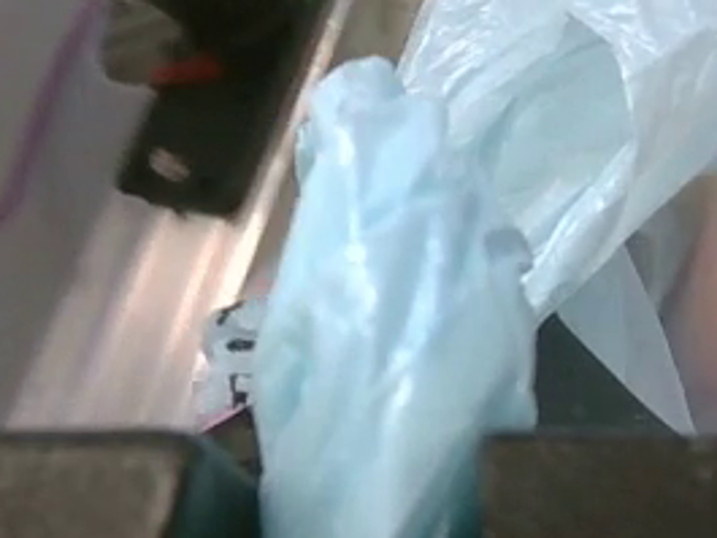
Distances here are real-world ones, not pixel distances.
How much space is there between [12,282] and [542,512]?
49.5cm

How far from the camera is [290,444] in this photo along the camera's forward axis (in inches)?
2.96

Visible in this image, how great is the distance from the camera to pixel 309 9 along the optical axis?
0.444 m

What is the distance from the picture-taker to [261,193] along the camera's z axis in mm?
434

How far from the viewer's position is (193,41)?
0.447 m

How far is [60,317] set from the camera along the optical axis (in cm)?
47.4

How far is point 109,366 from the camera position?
0.447m

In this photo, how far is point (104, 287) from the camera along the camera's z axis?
0.466 meters

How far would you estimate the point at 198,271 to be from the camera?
1.442 ft

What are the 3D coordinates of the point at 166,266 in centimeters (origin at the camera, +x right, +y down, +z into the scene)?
(-7.6, -0.2, 45.1)

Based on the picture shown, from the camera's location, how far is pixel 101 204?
1.599ft

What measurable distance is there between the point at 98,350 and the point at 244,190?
0.087 meters

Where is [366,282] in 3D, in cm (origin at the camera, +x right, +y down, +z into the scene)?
(0.1, 0.1, 8.1)

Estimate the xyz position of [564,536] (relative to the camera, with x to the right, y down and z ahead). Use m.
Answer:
(0.006, 0.008, 0.033)
